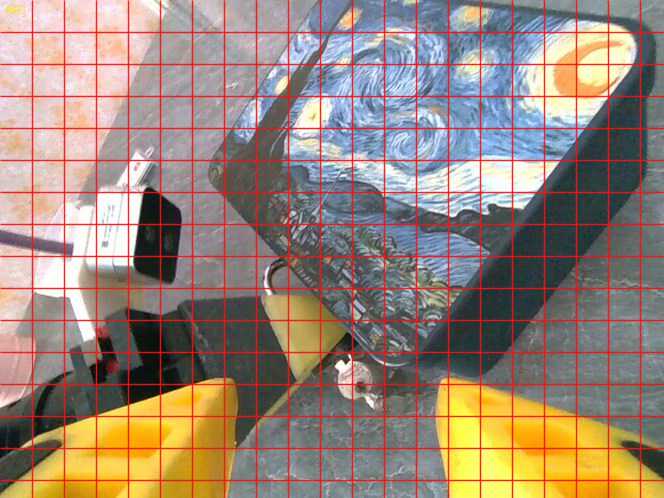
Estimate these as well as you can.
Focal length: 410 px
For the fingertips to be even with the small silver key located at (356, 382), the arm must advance 3 inches.
